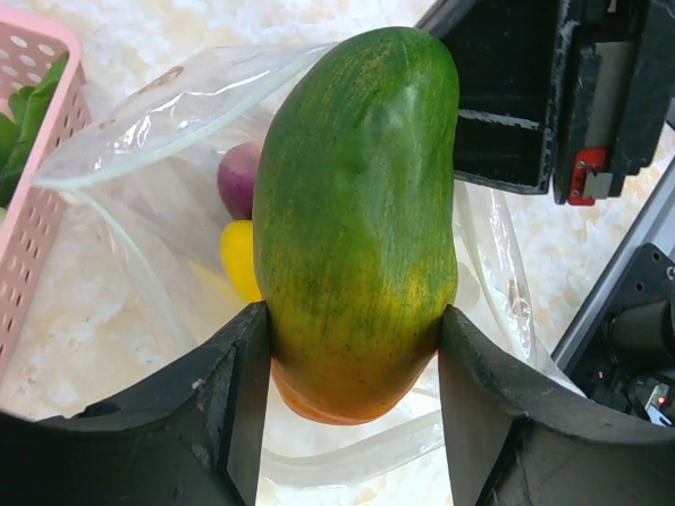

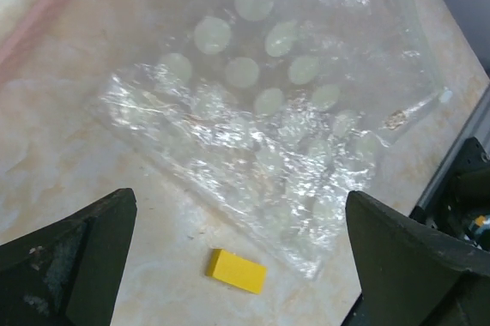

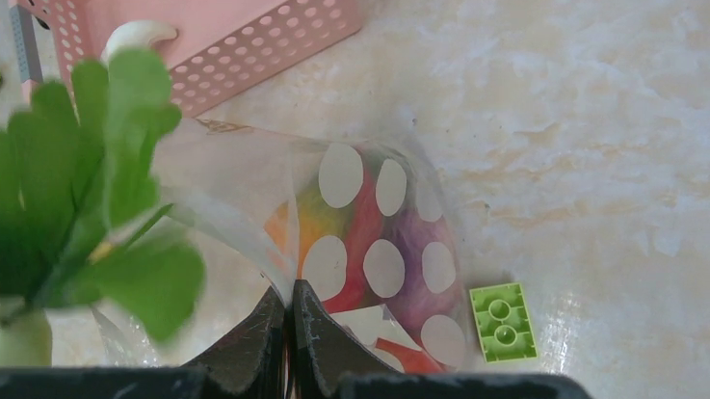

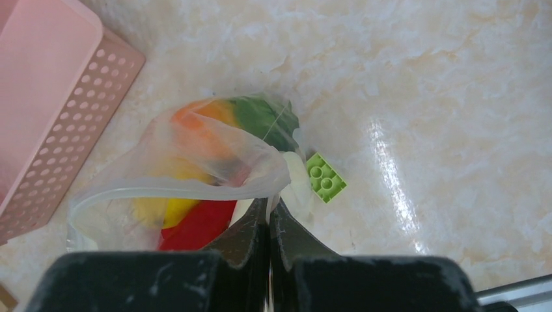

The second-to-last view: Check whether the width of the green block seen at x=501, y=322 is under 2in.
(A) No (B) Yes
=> B
